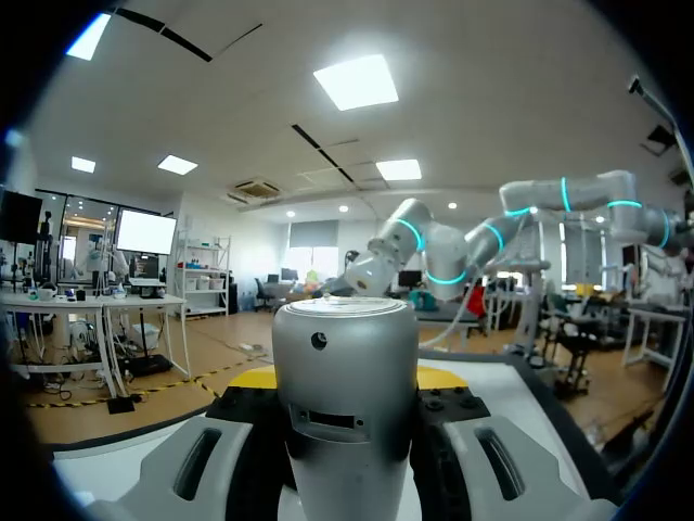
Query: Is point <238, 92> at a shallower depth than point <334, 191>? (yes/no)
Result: yes
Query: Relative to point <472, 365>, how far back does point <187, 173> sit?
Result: 7.7 ft
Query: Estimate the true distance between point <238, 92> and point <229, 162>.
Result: 5.0 ft
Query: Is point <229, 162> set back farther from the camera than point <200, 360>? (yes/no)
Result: yes
